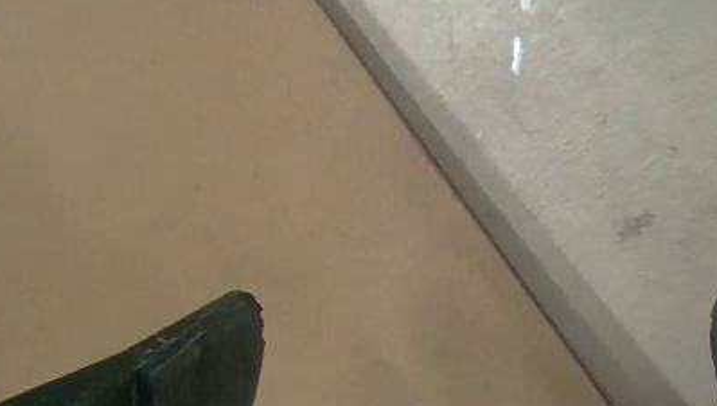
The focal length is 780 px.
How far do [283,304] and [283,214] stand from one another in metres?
0.03

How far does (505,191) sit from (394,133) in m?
0.03

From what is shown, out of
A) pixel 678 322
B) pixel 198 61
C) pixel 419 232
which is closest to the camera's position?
pixel 678 322

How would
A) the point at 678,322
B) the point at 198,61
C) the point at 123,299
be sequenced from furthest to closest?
the point at 123,299
the point at 198,61
the point at 678,322

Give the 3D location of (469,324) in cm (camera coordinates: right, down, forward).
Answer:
(3.1, 3.3, 20.9)

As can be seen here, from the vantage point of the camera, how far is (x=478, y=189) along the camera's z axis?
204 millimetres

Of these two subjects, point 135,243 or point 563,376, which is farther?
point 135,243

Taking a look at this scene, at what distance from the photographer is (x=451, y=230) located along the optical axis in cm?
20.8

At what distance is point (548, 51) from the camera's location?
0.629 feet

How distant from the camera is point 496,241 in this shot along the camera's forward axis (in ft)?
0.67

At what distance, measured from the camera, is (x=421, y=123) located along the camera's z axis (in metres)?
0.21

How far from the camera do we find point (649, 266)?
18.8 centimetres

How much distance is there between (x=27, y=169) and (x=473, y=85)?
0.480 ft

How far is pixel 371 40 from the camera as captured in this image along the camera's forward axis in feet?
0.69

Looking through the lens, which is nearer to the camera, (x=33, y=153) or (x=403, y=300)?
(x=403, y=300)

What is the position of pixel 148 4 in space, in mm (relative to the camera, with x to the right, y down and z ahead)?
(-58, -56, 236)

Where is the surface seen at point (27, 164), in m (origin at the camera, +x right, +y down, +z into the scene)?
(-0.100, -0.012, 0.263)

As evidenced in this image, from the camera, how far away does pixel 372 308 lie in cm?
22.1

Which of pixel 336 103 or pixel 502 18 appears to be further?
pixel 336 103

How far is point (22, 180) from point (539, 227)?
6.47 inches

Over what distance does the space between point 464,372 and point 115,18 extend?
143 mm

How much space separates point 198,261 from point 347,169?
5.7cm

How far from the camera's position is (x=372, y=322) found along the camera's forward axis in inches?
8.74
